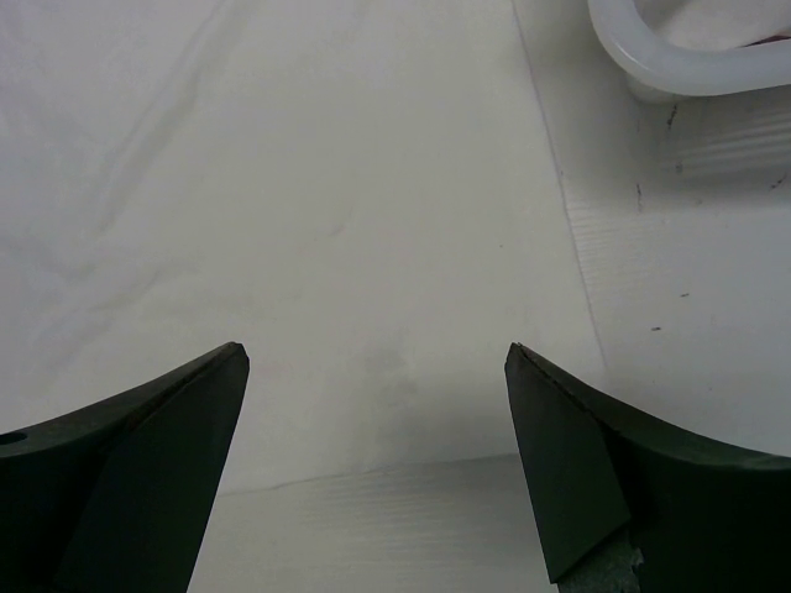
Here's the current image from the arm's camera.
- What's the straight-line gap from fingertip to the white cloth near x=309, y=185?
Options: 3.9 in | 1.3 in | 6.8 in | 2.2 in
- 6.8 in
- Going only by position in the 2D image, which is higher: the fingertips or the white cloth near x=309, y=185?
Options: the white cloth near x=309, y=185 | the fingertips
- the white cloth near x=309, y=185
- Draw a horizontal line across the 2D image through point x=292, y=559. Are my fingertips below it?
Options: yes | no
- no
